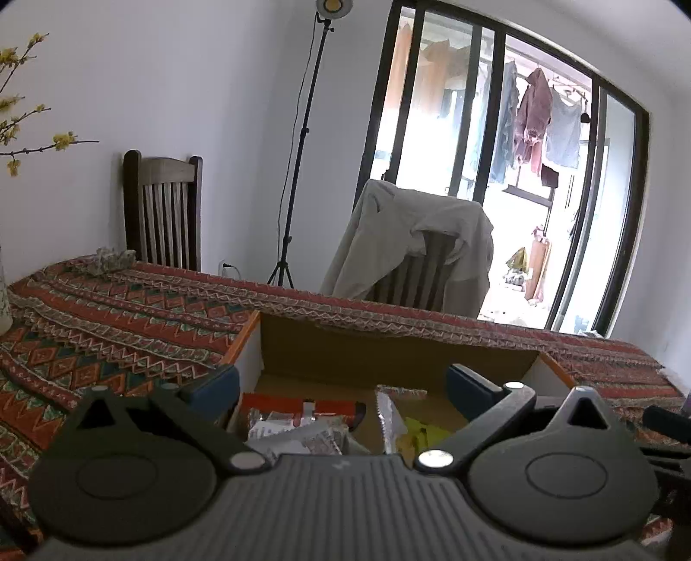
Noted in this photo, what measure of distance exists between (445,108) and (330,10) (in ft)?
3.79

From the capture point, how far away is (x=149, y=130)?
667mm

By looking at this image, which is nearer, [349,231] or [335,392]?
[335,392]

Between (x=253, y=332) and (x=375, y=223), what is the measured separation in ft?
2.85

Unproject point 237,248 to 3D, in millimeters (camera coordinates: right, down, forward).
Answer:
(-573, -210, 1671)

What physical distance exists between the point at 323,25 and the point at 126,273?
5.420 ft

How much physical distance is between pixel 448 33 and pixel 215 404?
2.50 m

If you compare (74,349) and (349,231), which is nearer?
(74,349)

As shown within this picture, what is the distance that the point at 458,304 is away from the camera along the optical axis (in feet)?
3.65

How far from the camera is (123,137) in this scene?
57.1 centimetres

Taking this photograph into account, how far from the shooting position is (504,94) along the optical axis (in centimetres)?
202.9

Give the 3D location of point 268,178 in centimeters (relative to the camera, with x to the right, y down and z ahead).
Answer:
(-42.4, -61.3, 172.2)

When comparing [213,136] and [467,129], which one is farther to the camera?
[467,129]

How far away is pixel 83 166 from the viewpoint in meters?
0.47

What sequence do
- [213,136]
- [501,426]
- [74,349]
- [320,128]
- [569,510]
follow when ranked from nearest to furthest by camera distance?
[569,510]
[501,426]
[74,349]
[213,136]
[320,128]

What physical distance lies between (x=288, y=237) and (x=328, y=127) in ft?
2.21

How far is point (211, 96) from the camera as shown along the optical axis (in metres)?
0.95

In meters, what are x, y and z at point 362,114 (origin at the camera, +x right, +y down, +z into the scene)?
(0.110, -1.003, 1.686)

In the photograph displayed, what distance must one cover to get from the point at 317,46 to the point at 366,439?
1807 millimetres

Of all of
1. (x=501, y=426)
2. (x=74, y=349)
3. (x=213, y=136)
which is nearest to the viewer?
(x=501, y=426)

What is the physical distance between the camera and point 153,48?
53.0 centimetres

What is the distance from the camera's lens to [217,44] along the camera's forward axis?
830 mm

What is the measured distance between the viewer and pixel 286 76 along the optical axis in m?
1.54
